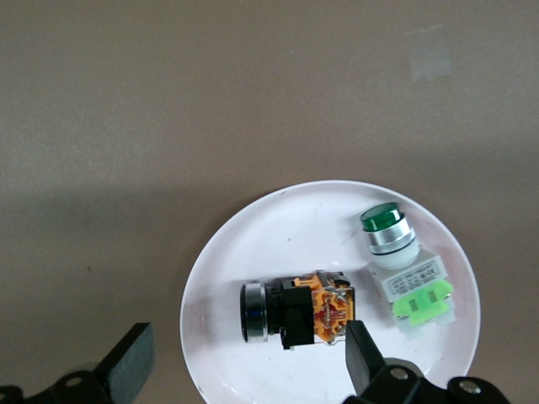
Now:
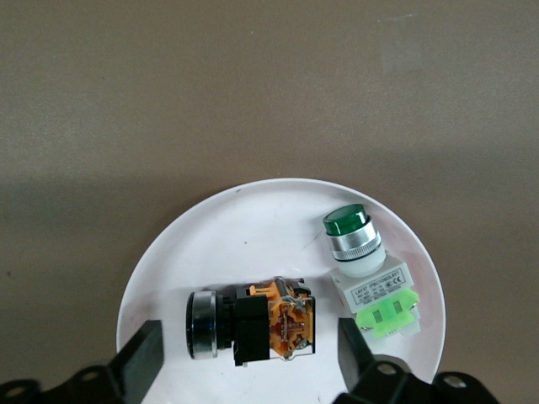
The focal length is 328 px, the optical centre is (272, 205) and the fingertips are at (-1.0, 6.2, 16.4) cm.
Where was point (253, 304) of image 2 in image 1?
[298, 294]
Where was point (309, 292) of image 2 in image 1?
[348, 283]
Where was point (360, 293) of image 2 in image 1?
[396, 283]
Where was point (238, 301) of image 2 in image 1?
[285, 292]
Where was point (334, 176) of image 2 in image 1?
[369, 177]
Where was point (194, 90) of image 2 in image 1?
[241, 105]
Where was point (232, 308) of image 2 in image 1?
[279, 298]
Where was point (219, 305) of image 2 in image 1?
[268, 294]
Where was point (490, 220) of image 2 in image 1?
[522, 215]
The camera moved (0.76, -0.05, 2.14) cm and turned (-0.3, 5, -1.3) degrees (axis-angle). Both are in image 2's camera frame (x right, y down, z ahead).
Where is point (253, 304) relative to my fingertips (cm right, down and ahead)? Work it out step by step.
In image 1: (298, 294)
Lens distortion: small, but the point shifts too little to triangulate reliably
Estimated depth ≈ 17.1 cm
Right of the camera = (x - centre x) * depth / focal length = (253 - 272) * 17.1 / 328 = -1.0 cm
Down from the camera = (y - centre y) * depth / focal length = (304 - 205) * 17.1 / 328 = 5.2 cm
From the fingertips = (right, down, depth) - fingertips = (-1.0, 5.2, 17.1) - (-1.0, 6.2, 16.4) = (0.0, -1.0, 0.7) cm
Is that point where the fingertips would close? maybe
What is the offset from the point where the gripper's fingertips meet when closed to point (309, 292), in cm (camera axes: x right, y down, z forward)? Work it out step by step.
In image 1: (348, 283)
Lens distortion: small, but the point shifts too little to triangulate reliably
Estimated depth ≈ 17.9 cm
Right of the camera = (x - centre x) * depth / focal length = (309 - 272) * 17.9 / 328 = 2.0 cm
Down from the camera = (y - centre y) * depth / focal length = (292 - 205) * 17.9 / 328 = 4.7 cm
From the fingertips = (right, down, depth) - fingertips = (2.0, 4.7, 17.9) - (-1.0, 6.2, 16.4) = (3.0, -1.5, 1.5) cm
Is that point where the fingertips would close? no
